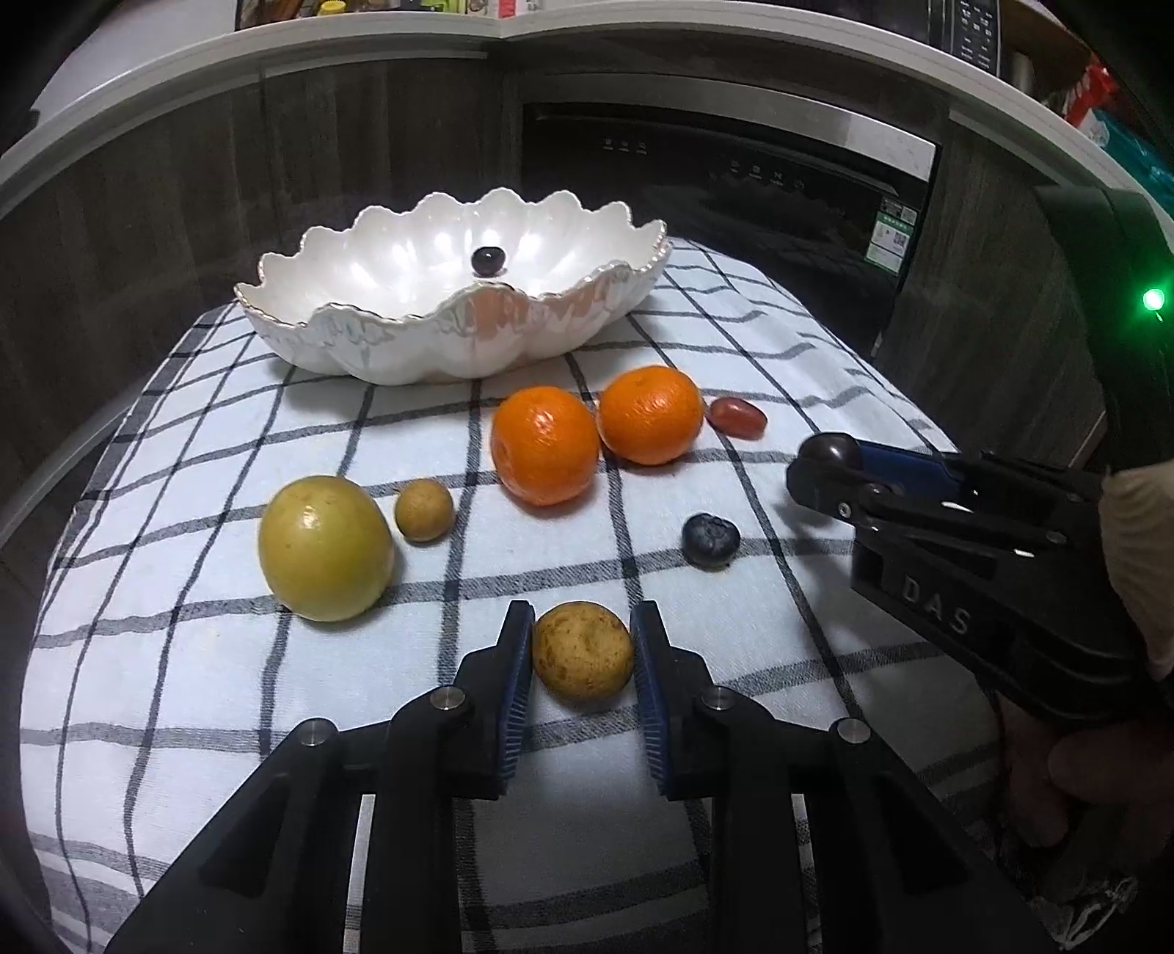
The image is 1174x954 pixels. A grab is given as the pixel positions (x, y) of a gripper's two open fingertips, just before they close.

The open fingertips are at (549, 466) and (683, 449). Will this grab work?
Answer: No

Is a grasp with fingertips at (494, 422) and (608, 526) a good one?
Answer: No

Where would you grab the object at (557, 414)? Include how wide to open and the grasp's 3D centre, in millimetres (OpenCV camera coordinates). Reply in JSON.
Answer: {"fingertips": [[467, 472], [622, 471]], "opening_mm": 62, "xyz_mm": [-15, -11, 177]}

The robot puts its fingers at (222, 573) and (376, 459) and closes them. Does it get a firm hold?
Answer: No

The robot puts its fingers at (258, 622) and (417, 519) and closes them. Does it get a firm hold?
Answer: Yes

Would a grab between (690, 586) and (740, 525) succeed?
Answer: Yes

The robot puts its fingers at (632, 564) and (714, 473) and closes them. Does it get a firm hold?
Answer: No

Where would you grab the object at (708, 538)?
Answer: [[646, 530], [767, 558]]

